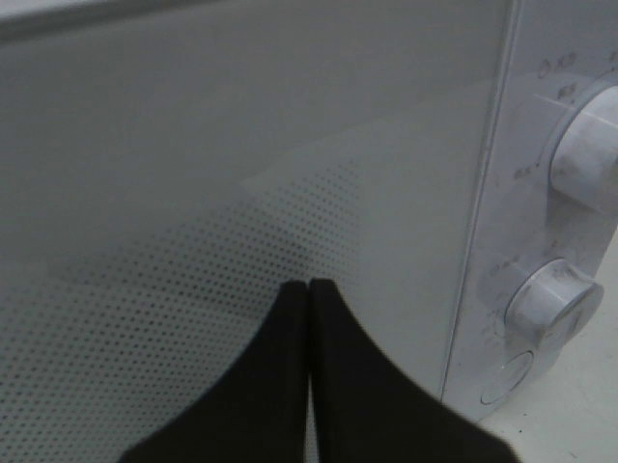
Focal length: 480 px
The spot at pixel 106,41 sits 8 centimetres from the camera.
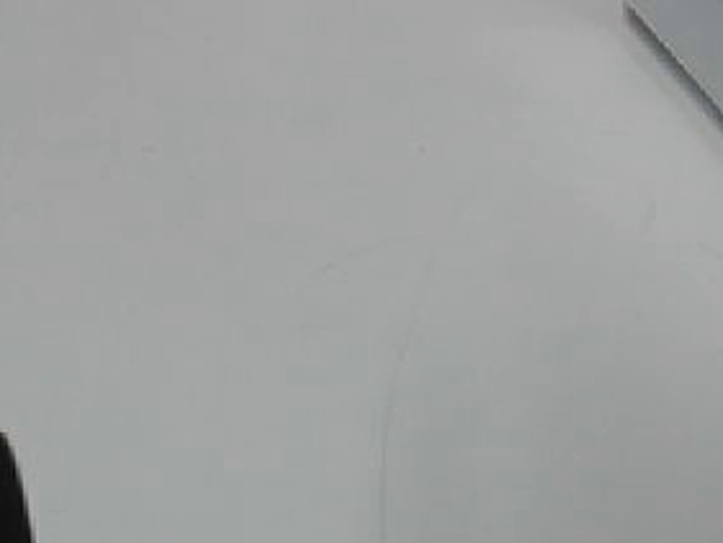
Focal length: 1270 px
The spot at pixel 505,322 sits 44 centimetres from the camera.
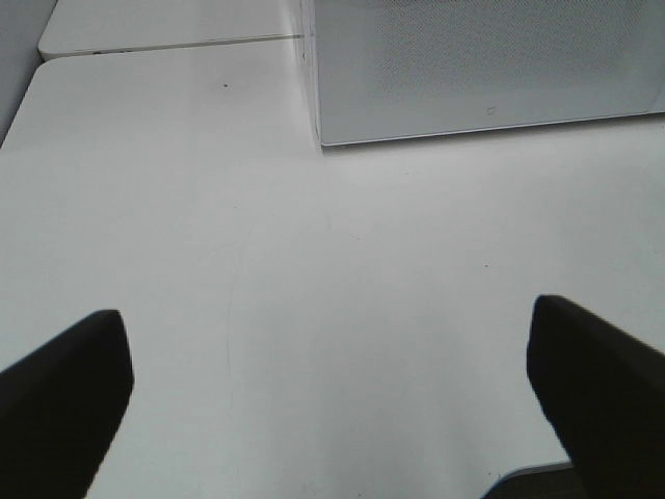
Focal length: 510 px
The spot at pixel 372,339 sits 40 centimetres from the camera.
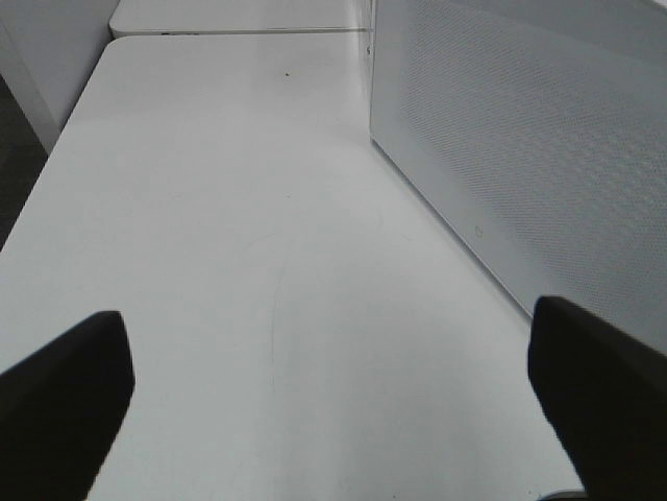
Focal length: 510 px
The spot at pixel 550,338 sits 11 centimetres from the camera.
